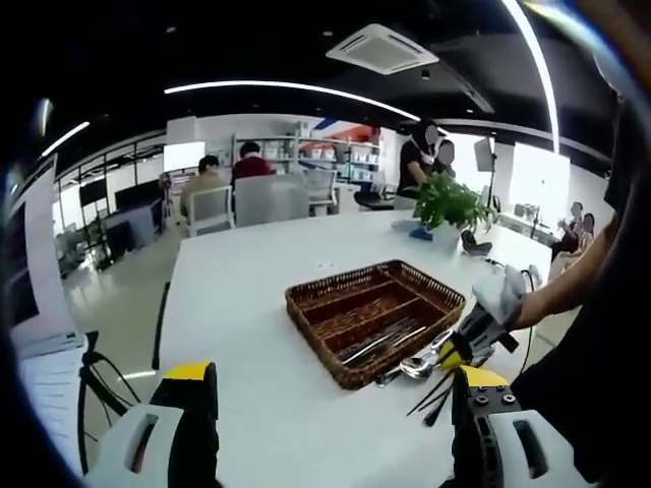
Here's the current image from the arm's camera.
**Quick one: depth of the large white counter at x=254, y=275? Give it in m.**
It's 0.587 m away.

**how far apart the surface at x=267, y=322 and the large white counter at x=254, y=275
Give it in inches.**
About 8.4 in.

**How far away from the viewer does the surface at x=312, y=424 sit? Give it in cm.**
The surface at x=312, y=424 sits about 23.2 cm away.

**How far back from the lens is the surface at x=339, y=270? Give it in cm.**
It's roughly 64.0 cm from the lens.

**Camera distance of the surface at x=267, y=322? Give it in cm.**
I'd estimate 41.6 cm.

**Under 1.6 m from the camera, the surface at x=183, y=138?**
no

